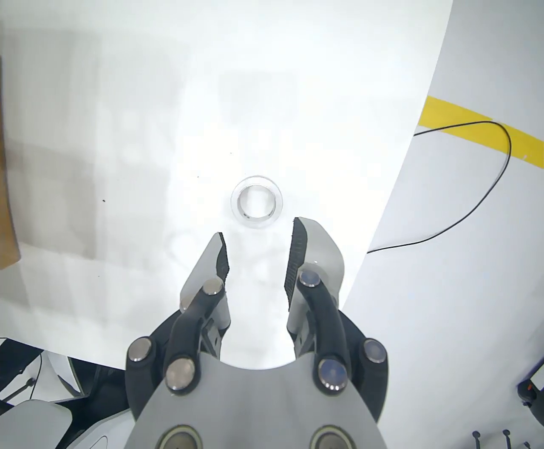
Work out how far the surface at (366, 15) is from the camera's viewpoint. Use centimetres.
Answer: Roughly 15.0 cm.
If you measured straight from the surface at (143, 105) to the surface at (249, 308) with a ruler, what would you get in centimetres?
Answer: Roughly 24.4 cm.
the surface at (372, 281) vs the surface at (63, 206), which is further away
Answer: The surface at (372, 281).
Checking: how far is the surface at (396, 93) from the surface at (63, 206) in centimetres?
Answer: Roughly 35.2 cm.
Find the distance between the surface at (396, 93) and the camera. Use centimetres.
Answer: Roughly 17.2 cm.
What is the direct line distance between the surface at (180, 277) and the surface at (366, 15) in centimetres?
Answer: Roughly 31.2 cm.
From where this photo was taken, how far away is the surface at (180, 277) in centimetres?
Answer: Roughly 24.4 cm.
